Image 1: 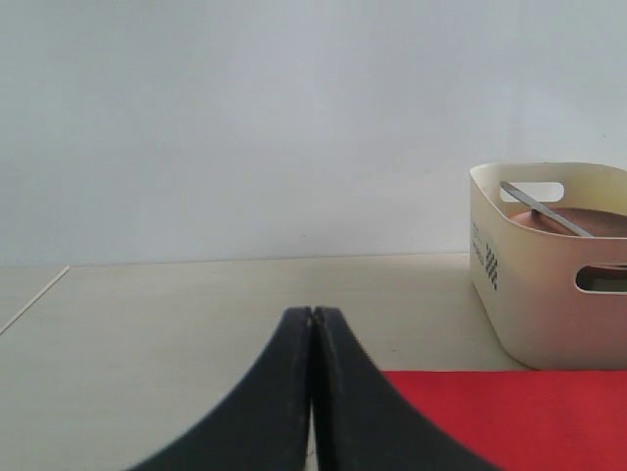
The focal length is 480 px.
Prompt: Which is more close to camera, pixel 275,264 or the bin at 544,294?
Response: It's the bin at 544,294.

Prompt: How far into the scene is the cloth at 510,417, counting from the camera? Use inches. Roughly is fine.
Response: 16in from the camera.

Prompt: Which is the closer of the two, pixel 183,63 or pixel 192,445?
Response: It's pixel 192,445.

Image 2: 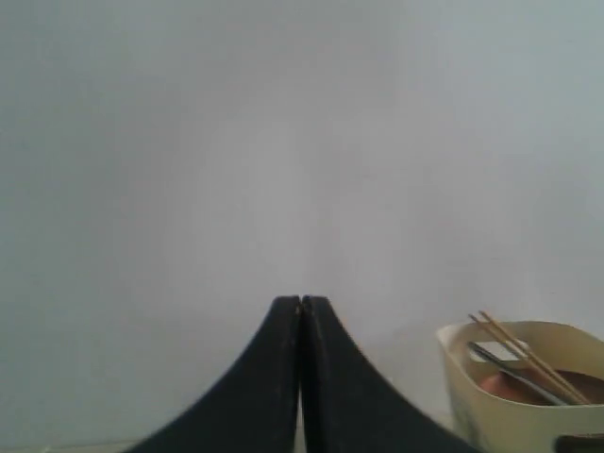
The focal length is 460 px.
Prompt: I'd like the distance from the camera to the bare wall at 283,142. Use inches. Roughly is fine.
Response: Depth: 26in.

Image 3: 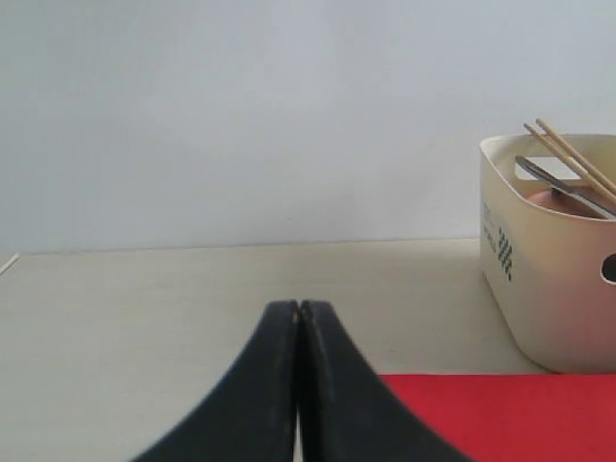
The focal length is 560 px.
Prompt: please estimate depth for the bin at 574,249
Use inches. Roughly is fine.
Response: About 16in from the camera.

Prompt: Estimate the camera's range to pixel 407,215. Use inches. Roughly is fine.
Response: I'd say 28in.

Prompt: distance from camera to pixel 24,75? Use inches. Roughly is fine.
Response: Around 24in.

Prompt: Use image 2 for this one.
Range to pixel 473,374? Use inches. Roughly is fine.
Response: Looks like 24in.

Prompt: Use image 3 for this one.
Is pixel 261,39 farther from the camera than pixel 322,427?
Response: yes

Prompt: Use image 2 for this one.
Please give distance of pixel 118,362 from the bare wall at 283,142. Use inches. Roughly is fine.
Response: Estimated: 16in.

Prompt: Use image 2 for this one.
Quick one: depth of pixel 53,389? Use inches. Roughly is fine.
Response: Close to 27in.

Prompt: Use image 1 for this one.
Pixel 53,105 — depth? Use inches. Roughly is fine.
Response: About 25in.

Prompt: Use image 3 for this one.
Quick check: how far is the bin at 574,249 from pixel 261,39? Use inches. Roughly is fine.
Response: Somewhere around 15in.

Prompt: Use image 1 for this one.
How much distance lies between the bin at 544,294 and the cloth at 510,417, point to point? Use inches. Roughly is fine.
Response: I get 4in.

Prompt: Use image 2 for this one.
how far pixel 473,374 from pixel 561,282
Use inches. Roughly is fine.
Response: About 8in.

